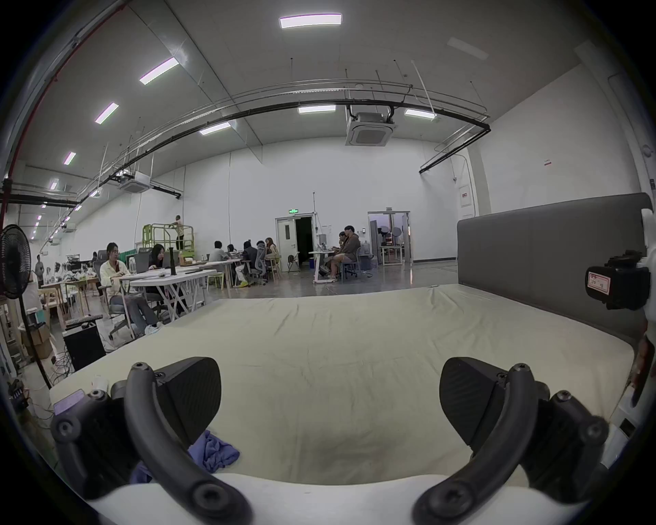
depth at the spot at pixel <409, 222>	705 cm.
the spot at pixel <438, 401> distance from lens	32 cm.
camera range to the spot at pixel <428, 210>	700 cm.
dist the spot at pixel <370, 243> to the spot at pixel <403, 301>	617 cm.
